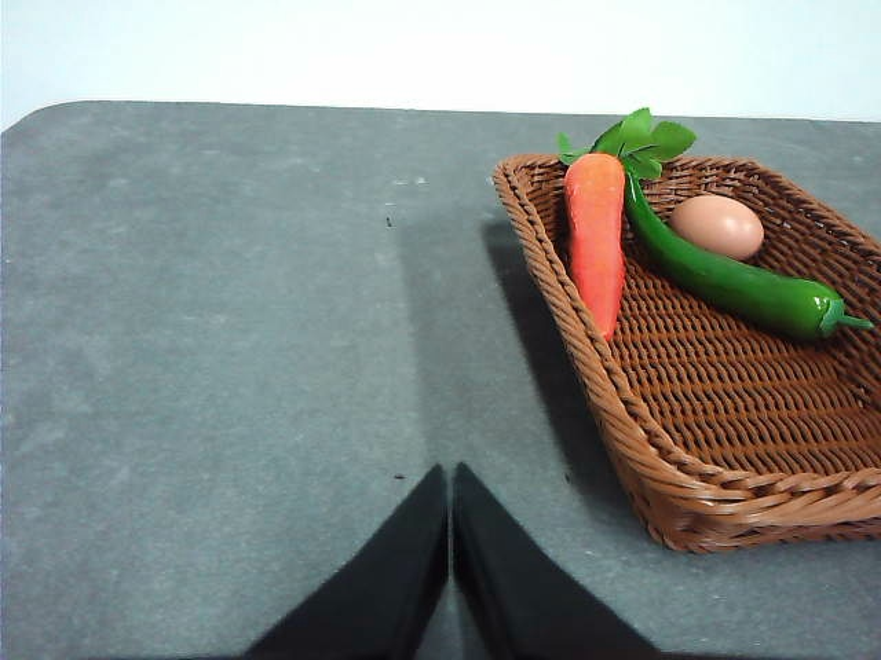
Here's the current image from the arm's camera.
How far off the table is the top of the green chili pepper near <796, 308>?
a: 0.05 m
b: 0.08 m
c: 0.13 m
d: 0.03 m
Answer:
a: 0.05 m
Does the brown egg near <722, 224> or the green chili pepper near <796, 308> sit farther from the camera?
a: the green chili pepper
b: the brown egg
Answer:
b: the brown egg
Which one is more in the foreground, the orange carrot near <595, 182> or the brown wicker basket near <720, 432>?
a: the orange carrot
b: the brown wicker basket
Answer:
b: the brown wicker basket
